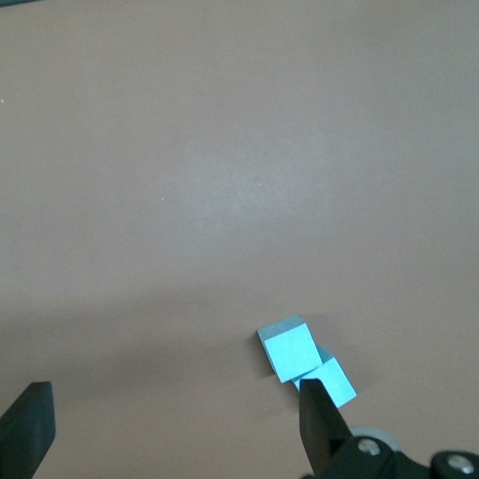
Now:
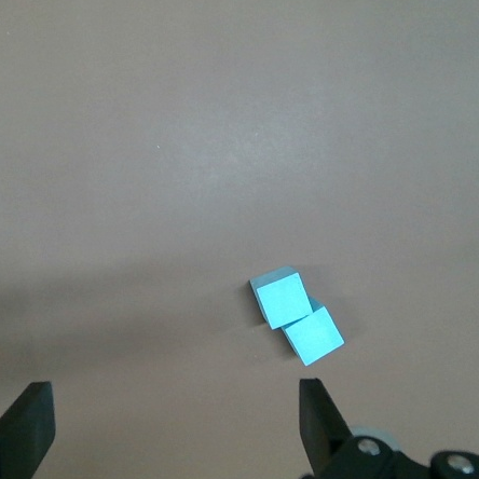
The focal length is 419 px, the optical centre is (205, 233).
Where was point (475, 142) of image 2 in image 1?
[478, 187]
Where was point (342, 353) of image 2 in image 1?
[355, 405]
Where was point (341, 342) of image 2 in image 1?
[353, 394]
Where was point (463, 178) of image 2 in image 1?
[468, 222]
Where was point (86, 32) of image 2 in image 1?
[92, 92]
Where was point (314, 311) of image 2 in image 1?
[324, 362]
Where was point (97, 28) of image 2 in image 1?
[103, 88]
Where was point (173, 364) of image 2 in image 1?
[181, 419]
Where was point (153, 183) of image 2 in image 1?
[158, 235]
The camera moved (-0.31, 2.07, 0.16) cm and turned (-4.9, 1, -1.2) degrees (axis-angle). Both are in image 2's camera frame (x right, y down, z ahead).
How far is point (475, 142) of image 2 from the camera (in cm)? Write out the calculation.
In image 1: (478, 187)
Lens distortion: small
Corrected for the turn = (478, 187) rotated by (4.9, -1, 1.2) degrees = (472, 157)
Parallax in y = 157 − 142 = 15 px
Pixels from centre = 157 − 233 = -76 px
Depth = (focal length × move down − pixels from centre × move ahead) ÷ parallax = (419 × 2.07 − (-76) × 0.16) ÷ 15 = (867.33 − (-12.16)) ÷ 15 = 879.49 ÷ 15 = 58.6 cm
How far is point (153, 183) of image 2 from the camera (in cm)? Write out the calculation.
In image 1: (158, 235)
Lens distortion: small
Corrected for the turn = (158, 235) rotated by (4.9, -1, 1.2) degrees = (151, 198)
Parallax in y = 198 − 183 = 15 px
Pixels from centre = 198 − 233 = -35 px
Depth = (focal length × move down − pixels from centre × move ahead) ÷ parallax = (419 × 2.07 − (-35) × 0.16) ÷ 15 = (867.33 − (-5.6)) ÷ 15 = 872.93 ÷ 15 = 58.2 cm
